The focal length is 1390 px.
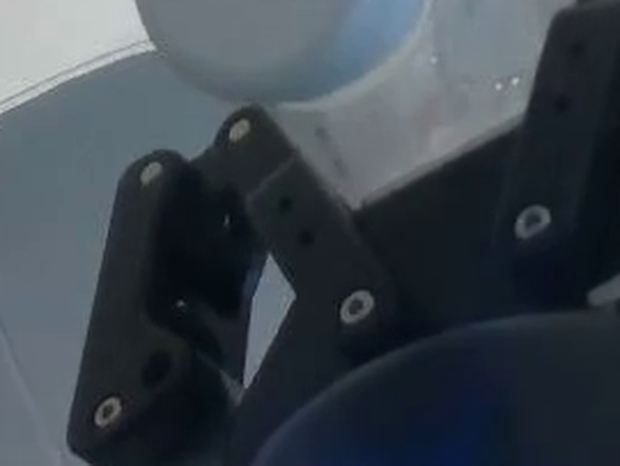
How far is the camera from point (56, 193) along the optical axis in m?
1.302

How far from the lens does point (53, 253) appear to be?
130.3 centimetres

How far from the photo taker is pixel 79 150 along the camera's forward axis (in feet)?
4.267

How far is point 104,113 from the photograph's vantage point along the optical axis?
51.17 inches

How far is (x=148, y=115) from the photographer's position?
4.263 ft
